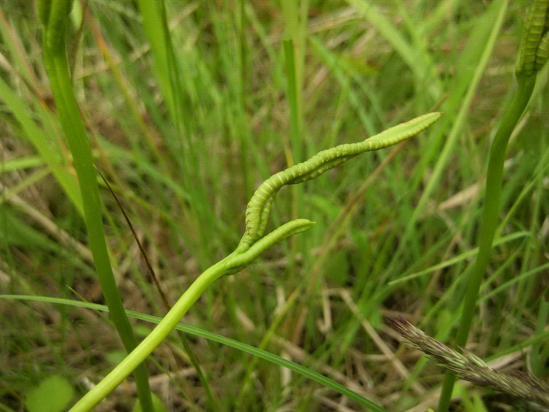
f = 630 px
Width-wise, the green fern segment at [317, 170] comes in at 0.3 cm.
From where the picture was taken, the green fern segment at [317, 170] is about 9.6 cm away.
